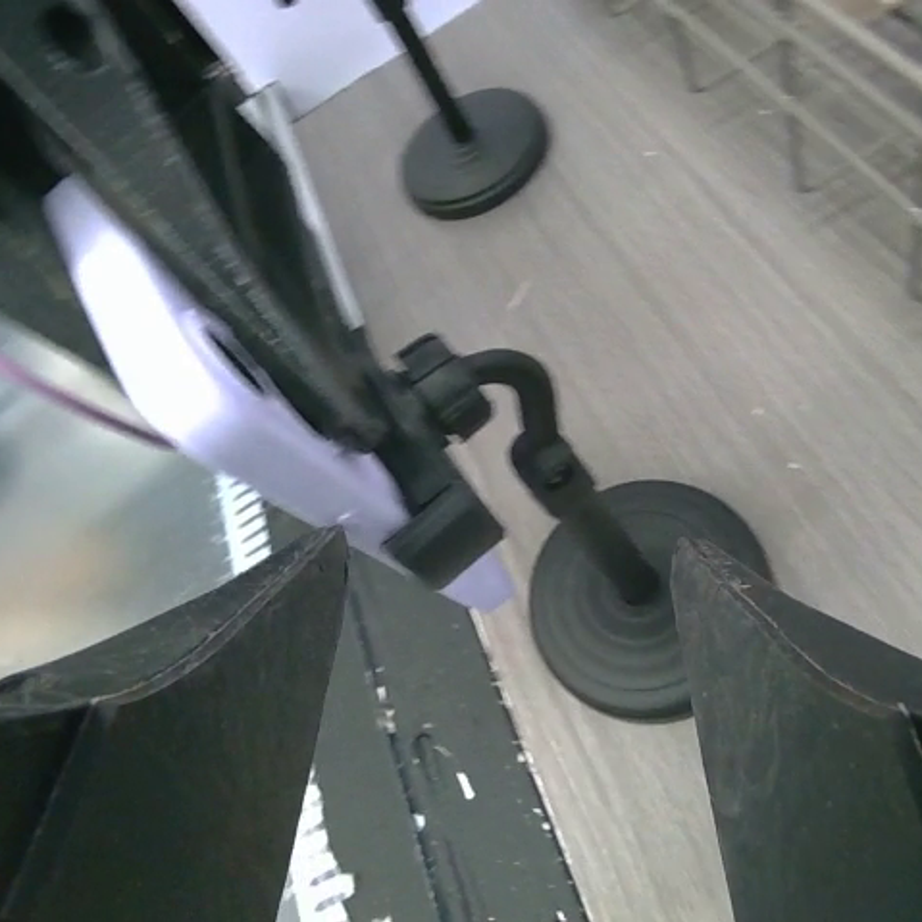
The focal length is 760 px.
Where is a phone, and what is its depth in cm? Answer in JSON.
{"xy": [193, 368], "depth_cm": 11.3}
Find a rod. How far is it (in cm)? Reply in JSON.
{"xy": [428, 66], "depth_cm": 46.4}
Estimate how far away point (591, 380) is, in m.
0.42
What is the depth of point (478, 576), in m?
0.20
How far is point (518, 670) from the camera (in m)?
0.36
